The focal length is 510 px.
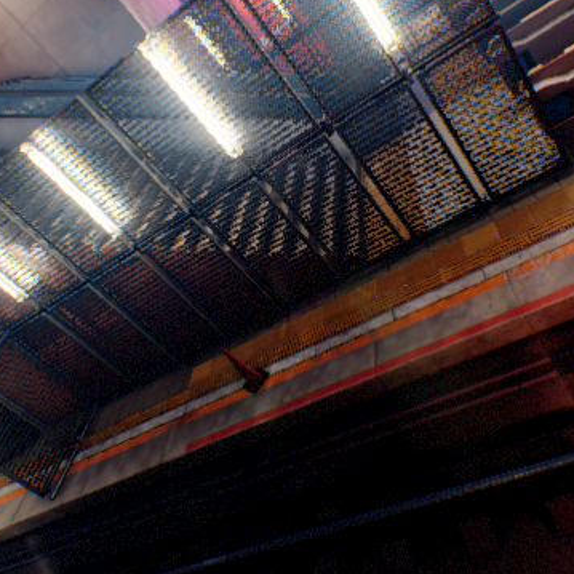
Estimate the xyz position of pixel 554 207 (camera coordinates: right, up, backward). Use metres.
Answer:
(3.64, 1.12, -6.81)

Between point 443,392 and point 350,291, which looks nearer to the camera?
point 443,392

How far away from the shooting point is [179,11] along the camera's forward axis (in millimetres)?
6139

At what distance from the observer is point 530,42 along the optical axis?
7.97 m

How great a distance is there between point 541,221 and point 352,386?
133 inches

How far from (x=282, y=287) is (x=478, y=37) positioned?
16.9 ft

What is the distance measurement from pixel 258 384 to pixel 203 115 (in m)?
4.23

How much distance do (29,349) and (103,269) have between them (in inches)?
117

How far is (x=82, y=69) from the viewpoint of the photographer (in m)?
15.3

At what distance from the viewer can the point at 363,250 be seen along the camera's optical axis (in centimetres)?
901

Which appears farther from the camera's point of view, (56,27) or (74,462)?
(56,27)

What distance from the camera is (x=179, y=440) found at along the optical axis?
8802 mm

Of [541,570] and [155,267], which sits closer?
[541,570]

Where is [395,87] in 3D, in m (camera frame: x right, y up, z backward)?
(1.48, 2.72, -6.60)

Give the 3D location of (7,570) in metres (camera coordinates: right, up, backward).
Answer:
(-5.64, -5.61, -11.34)

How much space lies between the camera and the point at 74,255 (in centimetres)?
891

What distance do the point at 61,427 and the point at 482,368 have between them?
950 centimetres

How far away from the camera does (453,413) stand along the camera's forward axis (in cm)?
695

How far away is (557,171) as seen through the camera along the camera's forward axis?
23.2 feet

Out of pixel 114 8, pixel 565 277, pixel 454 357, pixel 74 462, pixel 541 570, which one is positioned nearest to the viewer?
pixel 541 570

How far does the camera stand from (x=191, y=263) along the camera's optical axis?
8778 millimetres

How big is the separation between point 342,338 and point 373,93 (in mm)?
3589

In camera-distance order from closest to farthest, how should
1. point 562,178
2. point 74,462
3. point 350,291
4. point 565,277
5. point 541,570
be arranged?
point 541,570 → point 565,277 → point 562,178 → point 350,291 → point 74,462
